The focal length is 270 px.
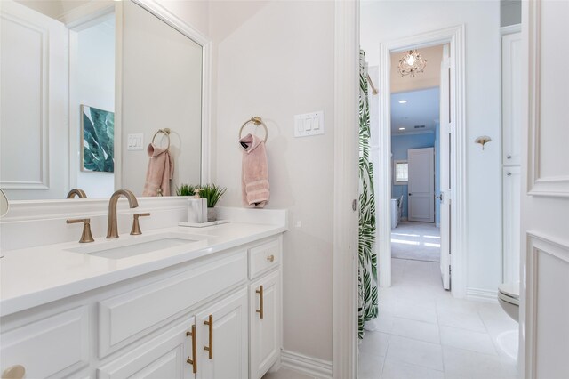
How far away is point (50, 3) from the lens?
3.50ft

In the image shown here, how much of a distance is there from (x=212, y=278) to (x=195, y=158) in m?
0.92

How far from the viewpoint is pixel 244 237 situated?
46.1 inches

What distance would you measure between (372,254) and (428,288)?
3.92ft

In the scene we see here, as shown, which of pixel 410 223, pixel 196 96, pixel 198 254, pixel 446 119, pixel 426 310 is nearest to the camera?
pixel 198 254

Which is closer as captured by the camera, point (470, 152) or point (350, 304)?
point (350, 304)

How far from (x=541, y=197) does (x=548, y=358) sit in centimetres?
51

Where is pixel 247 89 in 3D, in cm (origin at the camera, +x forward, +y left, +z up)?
(170, 23, 62)

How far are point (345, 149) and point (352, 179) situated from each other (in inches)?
6.1

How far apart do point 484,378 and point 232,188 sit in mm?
1786

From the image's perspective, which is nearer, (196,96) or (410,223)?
(196,96)

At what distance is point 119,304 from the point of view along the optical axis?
0.71 m

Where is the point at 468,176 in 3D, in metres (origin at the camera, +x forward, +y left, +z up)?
(2.57, -1.73, 0.12)

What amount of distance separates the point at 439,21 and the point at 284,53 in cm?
207

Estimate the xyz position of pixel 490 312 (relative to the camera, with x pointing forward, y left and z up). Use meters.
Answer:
(2.31, -1.74, -1.04)

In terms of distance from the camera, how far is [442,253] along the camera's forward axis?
2.88 metres

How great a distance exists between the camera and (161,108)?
154 cm

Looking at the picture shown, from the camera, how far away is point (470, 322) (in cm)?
215

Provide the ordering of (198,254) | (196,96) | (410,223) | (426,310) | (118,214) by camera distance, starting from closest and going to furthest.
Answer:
(198,254) → (118,214) → (196,96) → (426,310) → (410,223)

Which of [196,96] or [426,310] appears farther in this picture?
[426,310]

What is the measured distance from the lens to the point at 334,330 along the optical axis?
1416 millimetres

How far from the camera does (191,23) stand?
1686mm

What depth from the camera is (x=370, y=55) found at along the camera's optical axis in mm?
2949
